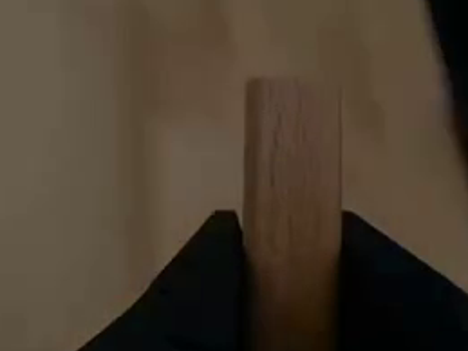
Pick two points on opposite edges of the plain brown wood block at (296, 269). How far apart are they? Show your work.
Physical size: about 1.3 cm
Edges: (248, 269), (338, 269)
Size in pixels = 338 - 248 = 90 px
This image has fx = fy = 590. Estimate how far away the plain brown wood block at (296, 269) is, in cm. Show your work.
Distance from the camera = focal length * physical size / size in pixels = 590 * 1.3 / 90 = 8.5 cm
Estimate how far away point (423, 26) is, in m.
0.386
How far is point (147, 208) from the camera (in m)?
0.265
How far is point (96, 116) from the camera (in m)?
0.272
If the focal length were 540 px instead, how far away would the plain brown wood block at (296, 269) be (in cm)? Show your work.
Distance from the camera = focal length * physical size / size in pixels = 540 * 1.3 / 90 = 7.8 cm
